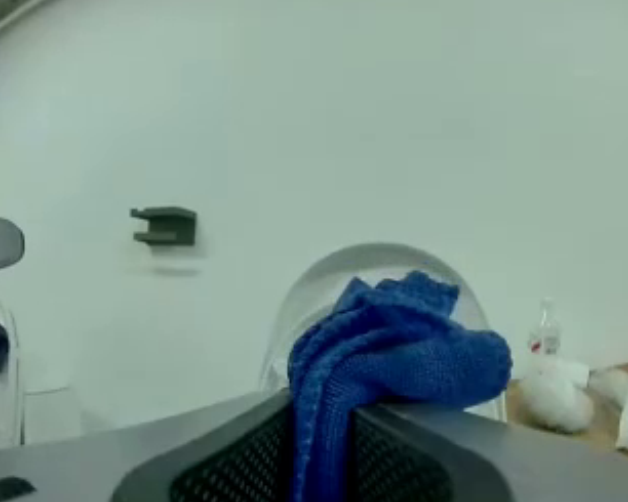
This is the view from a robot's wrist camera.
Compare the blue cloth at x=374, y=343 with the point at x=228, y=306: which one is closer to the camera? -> The blue cloth at x=374, y=343.
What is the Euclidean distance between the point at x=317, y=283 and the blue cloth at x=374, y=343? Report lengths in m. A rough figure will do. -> 0.42m.
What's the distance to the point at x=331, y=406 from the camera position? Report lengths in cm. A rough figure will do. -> 9cm.
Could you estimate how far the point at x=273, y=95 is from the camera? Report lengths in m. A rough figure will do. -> 0.90m.
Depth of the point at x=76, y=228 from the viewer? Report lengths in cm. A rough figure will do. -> 100cm.
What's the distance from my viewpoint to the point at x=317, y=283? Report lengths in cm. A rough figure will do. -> 52cm.
